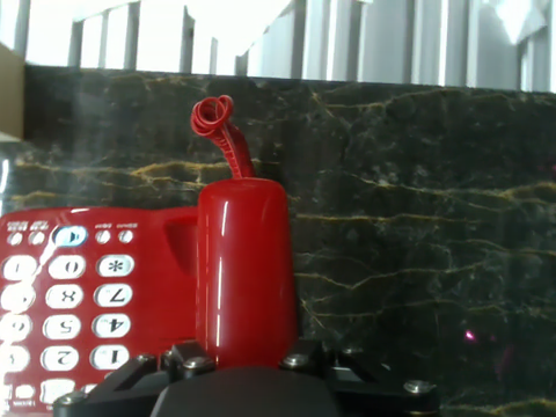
The camera is separated from the surface at (548, 239) by 37.3cm.
The surface at (418, 86) lies at roughly 37.7cm from the camera.
The camera is separated from the surface at (14, 292) by 32.3cm.
The distance from the camera to the surface at (139, 74) is 37.1cm.
Relative to the camera, the surface at (455, 256) sits at a depth of 37.0cm.
